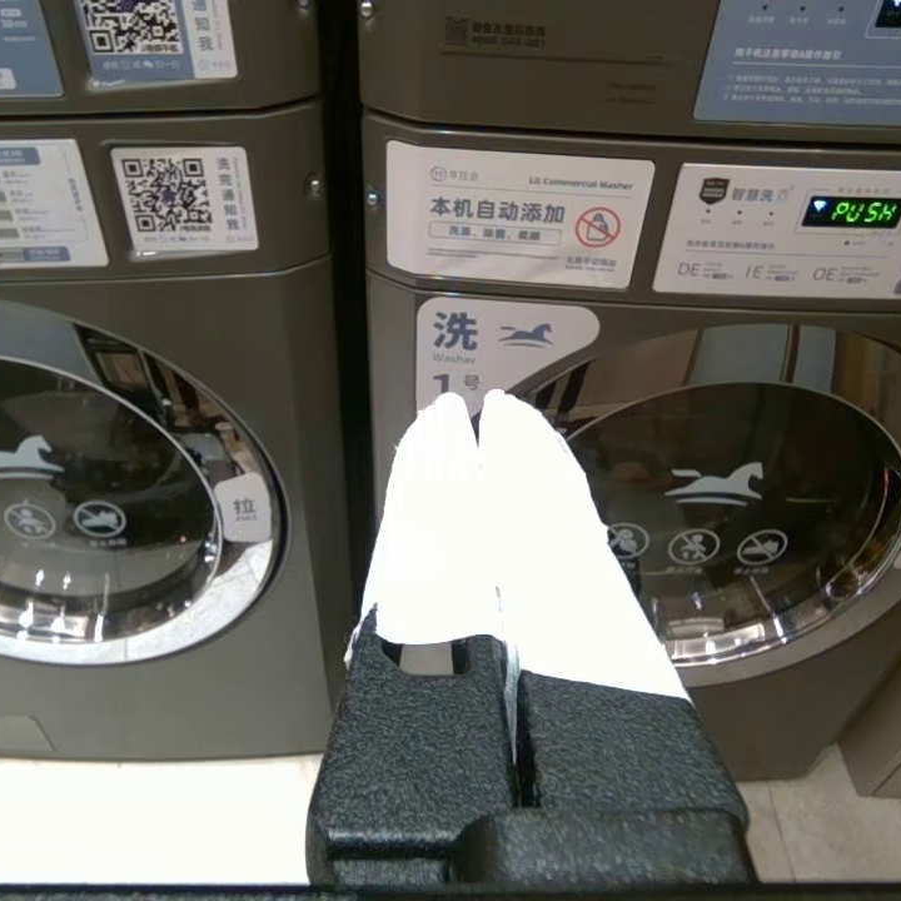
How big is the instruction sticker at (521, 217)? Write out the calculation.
Physical size: about 19.2 cm
Opposite edges: (389, 207), (641, 226)
Size in the image = sqrt((641 - 389)^2 + (226 - 207)^2) = 253 px
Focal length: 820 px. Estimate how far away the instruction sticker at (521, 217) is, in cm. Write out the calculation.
Depth = focal length * physical size / size in the image = 820 * 19.2 / 253 = 62.2 cm
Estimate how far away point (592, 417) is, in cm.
76.1
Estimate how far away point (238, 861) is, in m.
1.173
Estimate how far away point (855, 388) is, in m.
0.733
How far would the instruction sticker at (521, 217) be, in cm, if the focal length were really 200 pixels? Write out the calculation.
Depth = focal length * physical size / size in the image = 200 * 19.2 / 253 = 15.2 cm
